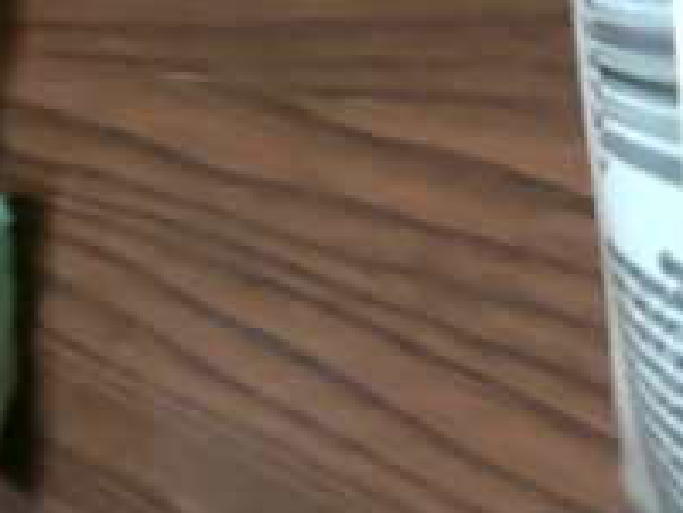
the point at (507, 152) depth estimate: 12.6 cm
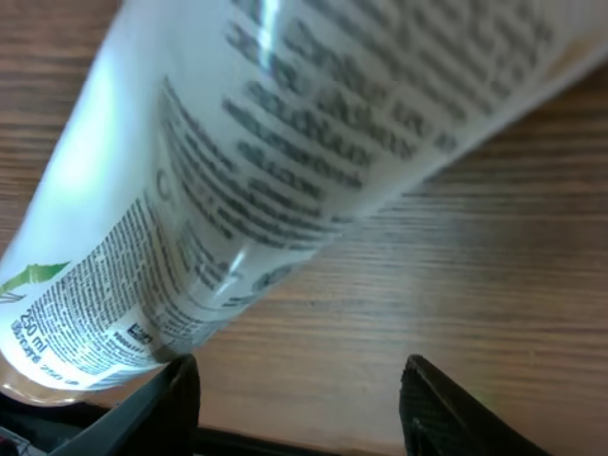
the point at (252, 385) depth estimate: 23.5 cm
